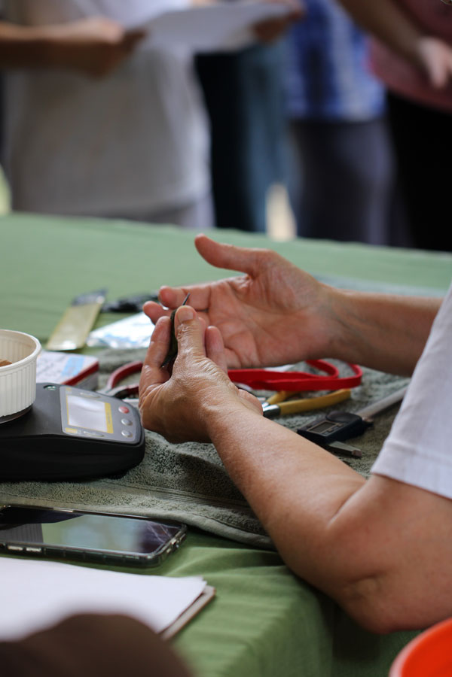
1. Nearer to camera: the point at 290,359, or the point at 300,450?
point at 300,450
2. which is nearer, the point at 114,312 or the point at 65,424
point at 65,424
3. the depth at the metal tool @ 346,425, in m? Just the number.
1.58
